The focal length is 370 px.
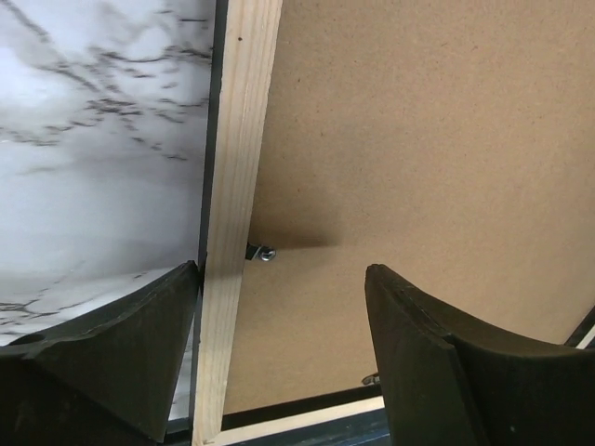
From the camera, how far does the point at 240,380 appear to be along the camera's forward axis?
0.202 metres

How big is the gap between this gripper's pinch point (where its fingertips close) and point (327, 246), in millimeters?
32

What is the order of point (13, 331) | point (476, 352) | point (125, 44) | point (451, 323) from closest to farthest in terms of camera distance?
point (476, 352)
point (451, 323)
point (125, 44)
point (13, 331)

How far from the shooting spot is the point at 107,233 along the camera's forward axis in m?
0.139

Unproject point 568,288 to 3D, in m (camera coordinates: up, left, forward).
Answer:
(-0.047, -0.205, 0.274)

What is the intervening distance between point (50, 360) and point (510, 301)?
27.5 cm

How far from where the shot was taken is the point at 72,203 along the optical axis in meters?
0.128

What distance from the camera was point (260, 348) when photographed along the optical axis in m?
0.194

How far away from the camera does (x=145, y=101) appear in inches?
4.68

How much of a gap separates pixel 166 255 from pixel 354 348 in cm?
13.0

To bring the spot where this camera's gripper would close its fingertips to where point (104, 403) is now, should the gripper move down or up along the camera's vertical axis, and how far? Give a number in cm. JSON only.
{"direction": "down", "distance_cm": 1.9}

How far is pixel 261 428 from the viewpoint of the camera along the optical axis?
0.738 feet

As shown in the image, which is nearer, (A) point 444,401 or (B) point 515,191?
(A) point 444,401

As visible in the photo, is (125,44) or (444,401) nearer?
(444,401)

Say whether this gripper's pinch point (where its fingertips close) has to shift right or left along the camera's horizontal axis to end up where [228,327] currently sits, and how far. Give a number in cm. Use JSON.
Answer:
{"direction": "left", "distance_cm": 2.6}

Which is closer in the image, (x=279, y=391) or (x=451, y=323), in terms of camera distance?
(x=451, y=323)

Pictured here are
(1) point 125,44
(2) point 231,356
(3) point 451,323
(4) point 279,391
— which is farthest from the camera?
(4) point 279,391

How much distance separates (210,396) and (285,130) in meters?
0.138

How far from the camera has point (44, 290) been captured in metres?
0.142

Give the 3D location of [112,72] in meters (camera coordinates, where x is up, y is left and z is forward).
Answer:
(0.048, 0.058, 0.111)

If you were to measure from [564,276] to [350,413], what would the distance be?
7.23 inches

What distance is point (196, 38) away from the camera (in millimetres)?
114

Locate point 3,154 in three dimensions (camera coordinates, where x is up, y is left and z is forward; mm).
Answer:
(23, 93, 113)

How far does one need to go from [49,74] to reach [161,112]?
32mm

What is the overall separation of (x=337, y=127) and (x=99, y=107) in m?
0.083

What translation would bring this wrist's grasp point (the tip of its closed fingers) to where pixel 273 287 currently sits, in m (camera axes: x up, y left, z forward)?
(-0.010, 0.006, 0.025)

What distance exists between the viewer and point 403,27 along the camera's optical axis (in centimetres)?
13.2
